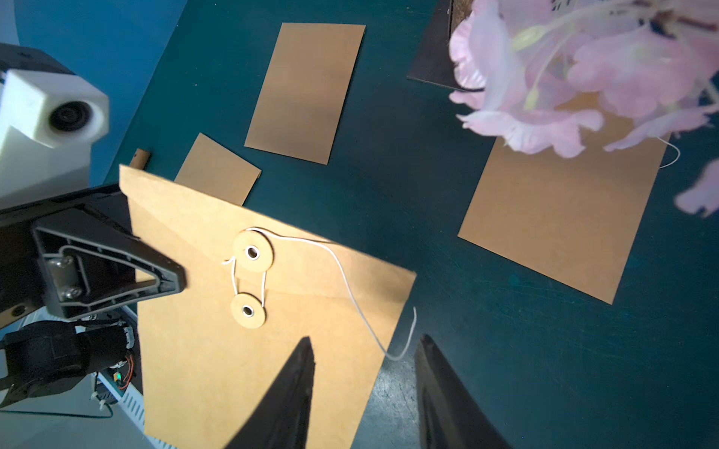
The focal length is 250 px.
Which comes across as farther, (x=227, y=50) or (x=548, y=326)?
(x=227, y=50)

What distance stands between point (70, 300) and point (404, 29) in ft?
1.600

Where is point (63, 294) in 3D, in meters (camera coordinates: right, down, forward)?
(-0.181, 0.040, 0.158)

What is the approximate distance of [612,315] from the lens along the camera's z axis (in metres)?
0.284

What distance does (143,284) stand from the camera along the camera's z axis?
16.5 cm

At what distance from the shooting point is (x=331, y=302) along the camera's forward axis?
0.456 feet

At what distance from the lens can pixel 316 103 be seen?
0.427 metres

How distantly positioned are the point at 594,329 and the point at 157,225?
1.377 feet

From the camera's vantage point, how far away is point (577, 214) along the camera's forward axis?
0.302m

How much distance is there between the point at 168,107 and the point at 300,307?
0.615m

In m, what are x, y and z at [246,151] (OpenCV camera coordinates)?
(-0.207, -0.126, 0.460)

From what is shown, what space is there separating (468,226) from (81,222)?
0.360 meters

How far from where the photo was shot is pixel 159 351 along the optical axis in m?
0.193

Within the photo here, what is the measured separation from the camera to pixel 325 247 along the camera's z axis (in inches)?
5.03

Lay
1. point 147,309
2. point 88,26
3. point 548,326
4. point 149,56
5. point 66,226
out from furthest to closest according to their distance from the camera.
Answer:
point 149,56
point 88,26
point 548,326
point 147,309
point 66,226

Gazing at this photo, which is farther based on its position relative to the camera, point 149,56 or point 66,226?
point 149,56

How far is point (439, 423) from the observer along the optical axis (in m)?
0.075

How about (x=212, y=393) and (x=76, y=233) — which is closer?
(x=76, y=233)

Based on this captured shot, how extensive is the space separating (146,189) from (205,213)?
0.122ft

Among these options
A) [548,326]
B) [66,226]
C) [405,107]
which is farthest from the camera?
[405,107]

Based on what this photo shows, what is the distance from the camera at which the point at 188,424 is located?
0.700ft

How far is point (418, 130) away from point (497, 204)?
14.7 cm

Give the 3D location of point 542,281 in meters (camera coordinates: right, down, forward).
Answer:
(0.219, 0.063, 0.306)
